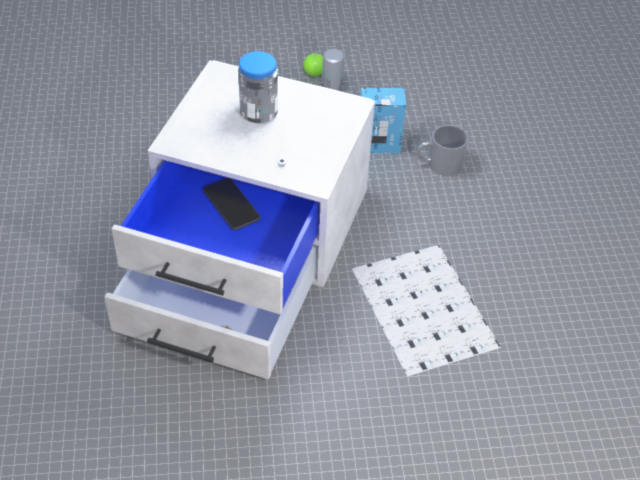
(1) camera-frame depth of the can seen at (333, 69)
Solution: 2.42 m.
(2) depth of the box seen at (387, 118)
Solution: 2.29 m.
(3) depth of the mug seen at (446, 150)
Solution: 2.27 m.
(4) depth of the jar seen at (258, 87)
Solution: 1.95 m.
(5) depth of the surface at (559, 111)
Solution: 2.50 m.
